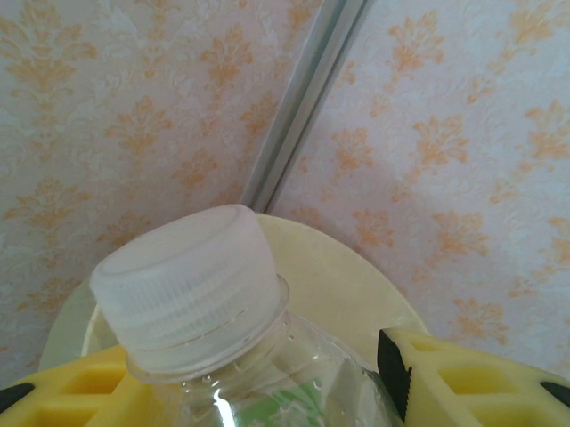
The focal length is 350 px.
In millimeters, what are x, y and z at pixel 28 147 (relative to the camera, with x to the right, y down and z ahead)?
(-166, -44, 228)

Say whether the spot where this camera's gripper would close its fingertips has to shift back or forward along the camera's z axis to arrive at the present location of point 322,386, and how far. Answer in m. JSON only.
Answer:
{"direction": "back", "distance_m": 0.023}

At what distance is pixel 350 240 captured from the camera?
43.5cm

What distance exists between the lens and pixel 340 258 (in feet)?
1.138

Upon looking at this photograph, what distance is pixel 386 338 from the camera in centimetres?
8.7

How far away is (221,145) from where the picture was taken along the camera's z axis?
14.64 inches

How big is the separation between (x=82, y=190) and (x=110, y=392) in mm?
259

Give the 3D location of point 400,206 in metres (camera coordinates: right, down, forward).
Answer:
(0.130, -0.008, 0.380)

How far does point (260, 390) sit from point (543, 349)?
374mm

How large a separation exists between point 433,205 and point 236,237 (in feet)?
1.084

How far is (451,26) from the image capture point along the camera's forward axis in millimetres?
300

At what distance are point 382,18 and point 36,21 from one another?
285 millimetres

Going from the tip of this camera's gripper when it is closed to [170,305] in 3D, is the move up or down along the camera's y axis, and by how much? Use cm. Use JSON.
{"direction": "up", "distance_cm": 1.9}

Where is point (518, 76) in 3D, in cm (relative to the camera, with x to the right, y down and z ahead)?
(19.3, -11.1, 28.1)

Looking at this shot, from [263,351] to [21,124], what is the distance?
23.1 centimetres

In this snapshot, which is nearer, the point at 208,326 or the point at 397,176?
the point at 208,326

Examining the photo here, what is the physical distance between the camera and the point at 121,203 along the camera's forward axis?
0.325 m

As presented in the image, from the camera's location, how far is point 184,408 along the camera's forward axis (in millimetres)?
66

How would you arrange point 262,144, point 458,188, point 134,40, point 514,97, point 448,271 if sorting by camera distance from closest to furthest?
point 134,40
point 514,97
point 458,188
point 448,271
point 262,144

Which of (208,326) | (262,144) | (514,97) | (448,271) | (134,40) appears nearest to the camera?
(208,326)

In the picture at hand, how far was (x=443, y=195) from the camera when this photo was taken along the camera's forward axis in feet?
1.135

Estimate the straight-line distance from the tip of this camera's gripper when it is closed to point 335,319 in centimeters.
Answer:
28.6

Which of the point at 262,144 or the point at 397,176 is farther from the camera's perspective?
the point at 262,144

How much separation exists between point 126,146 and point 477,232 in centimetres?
32.8

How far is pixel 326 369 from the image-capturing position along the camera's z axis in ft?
0.232

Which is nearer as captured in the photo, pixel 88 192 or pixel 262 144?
pixel 88 192

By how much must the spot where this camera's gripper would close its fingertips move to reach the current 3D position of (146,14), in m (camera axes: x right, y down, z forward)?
(-0.088, -0.164, 0.131)
